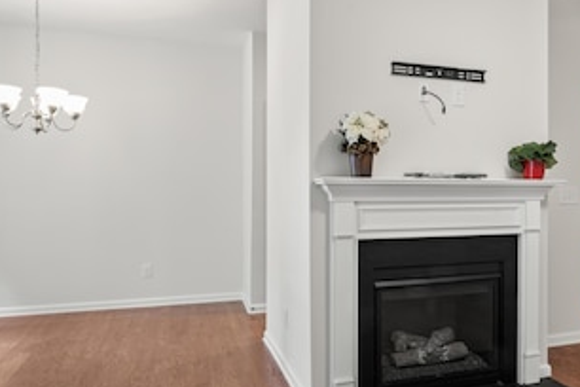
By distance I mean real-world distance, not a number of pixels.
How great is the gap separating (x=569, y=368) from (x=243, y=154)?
3885 millimetres

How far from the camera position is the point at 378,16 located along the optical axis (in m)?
2.98

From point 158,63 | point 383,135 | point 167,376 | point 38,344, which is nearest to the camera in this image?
point 383,135

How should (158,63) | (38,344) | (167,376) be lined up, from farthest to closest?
(158,63) > (38,344) > (167,376)

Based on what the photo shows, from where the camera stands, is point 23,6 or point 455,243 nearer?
point 455,243

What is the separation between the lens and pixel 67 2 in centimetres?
489

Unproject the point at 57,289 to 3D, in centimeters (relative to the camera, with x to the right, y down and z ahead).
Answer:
(-221, 93, 575)

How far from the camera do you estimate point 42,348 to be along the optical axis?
4.55 meters

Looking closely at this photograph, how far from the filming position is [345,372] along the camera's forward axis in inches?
114

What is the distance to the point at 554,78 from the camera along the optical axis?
3924mm

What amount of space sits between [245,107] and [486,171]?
330 centimetres

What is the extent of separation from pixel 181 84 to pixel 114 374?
3164mm

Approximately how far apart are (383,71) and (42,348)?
3445 mm

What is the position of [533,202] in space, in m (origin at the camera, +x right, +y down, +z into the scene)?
(1.55, 0.05, 3.10)

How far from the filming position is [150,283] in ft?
19.3

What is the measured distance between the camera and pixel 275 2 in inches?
157

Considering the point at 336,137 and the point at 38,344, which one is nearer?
the point at 336,137

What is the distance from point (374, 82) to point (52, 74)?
12.8ft

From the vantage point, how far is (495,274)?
10.1 ft

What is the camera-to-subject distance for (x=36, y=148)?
570 cm

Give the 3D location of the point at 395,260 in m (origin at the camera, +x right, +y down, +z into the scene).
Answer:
(0.62, 0.38, 2.95)

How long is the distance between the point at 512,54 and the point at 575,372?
2.18 meters

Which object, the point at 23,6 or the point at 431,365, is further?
the point at 23,6
